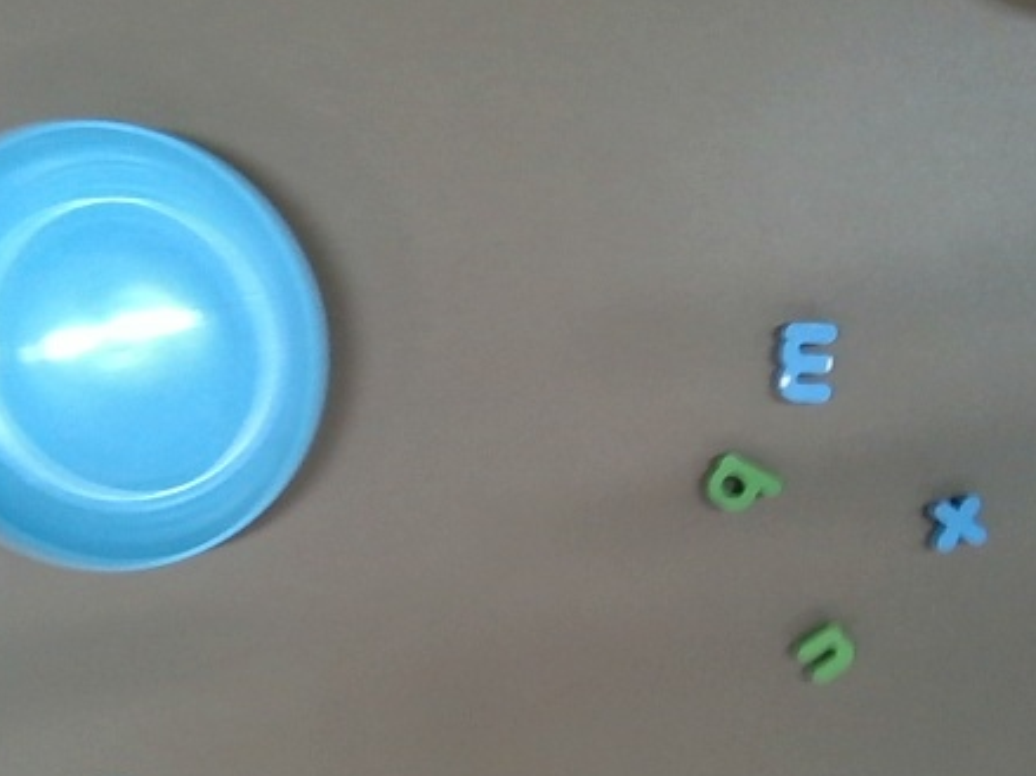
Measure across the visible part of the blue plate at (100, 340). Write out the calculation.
Real span ≈ 19.8 cm
Edge pixels: (100, 121), (100, 567)
Apparent span = 567 - 121 = 446 px
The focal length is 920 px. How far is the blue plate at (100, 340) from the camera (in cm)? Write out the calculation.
Depth = focal length · real span / apparent span = 920 · 19.8 / 446 = 40.8 cm
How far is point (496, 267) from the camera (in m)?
0.423
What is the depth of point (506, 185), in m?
0.416
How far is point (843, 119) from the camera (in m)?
0.409
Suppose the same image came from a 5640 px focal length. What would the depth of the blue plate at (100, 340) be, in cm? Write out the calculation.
Depth = focal length · real span / apparent span = 5640 · 19.8 / 446 = 250.4 cm
